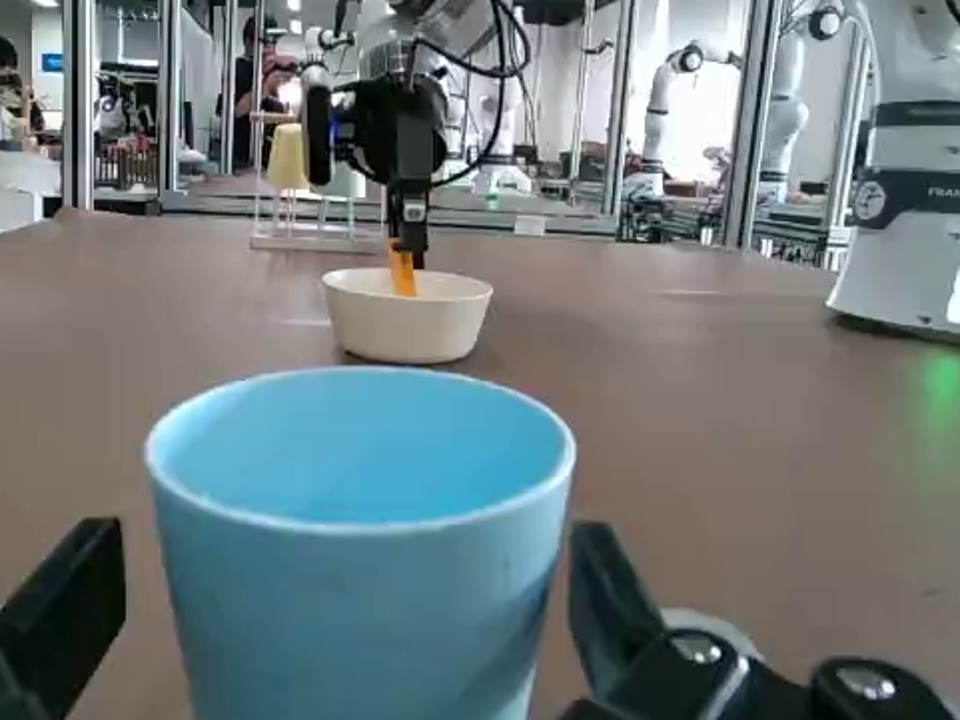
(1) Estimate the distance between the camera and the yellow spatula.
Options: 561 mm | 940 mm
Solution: 561 mm
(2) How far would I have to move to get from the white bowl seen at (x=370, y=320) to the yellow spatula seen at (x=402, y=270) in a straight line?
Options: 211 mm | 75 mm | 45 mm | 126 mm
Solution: 75 mm
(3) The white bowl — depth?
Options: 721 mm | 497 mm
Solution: 497 mm
